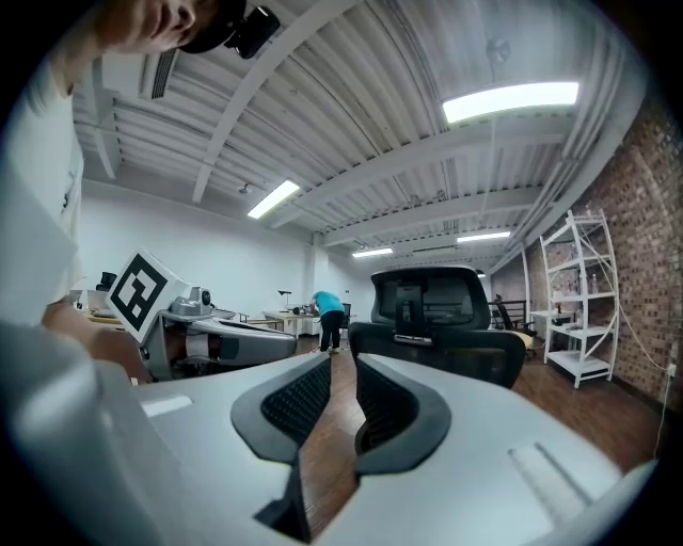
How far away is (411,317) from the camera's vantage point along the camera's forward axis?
334 mm

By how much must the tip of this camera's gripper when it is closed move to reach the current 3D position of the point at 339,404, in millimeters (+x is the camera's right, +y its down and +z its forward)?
(-28, 1380, 1347)

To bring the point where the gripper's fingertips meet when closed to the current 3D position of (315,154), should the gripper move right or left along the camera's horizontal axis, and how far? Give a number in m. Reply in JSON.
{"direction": "left", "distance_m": 0.384}

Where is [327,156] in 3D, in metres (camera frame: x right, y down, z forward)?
(-0.229, -1.654, 2.005)

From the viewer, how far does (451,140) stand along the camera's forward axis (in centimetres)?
133.6

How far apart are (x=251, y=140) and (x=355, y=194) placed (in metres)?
1.96

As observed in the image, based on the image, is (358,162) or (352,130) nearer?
(352,130)

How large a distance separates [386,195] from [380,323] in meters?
2.98

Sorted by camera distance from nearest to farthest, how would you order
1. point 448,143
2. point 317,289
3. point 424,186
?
point 448,143
point 424,186
point 317,289

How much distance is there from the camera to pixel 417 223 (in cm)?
313.7

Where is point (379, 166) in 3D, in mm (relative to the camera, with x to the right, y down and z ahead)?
(486, -1415, 1916)

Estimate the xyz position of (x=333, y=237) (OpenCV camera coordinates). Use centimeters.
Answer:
(-26.8, -97.1, 441.7)

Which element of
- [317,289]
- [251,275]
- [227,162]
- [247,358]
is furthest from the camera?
[317,289]

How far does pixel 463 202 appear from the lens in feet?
8.38

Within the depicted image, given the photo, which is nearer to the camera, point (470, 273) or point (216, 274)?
point (470, 273)

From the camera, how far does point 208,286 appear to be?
8.366 ft

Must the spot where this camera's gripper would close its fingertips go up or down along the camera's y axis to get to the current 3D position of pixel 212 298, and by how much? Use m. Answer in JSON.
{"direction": "down", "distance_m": 0.449}

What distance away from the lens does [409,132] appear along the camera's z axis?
1.51 m

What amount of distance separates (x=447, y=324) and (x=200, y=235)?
3.71m

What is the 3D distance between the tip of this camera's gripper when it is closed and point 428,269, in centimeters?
30.7

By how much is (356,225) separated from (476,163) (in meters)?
2.83

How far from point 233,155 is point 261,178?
63.2 centimetres

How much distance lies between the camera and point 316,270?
445.7 centimetres

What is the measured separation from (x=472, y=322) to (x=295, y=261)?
420.6cm

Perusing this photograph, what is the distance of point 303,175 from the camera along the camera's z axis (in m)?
2.38

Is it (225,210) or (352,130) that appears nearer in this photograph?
(352,130)

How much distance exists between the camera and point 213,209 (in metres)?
2.58
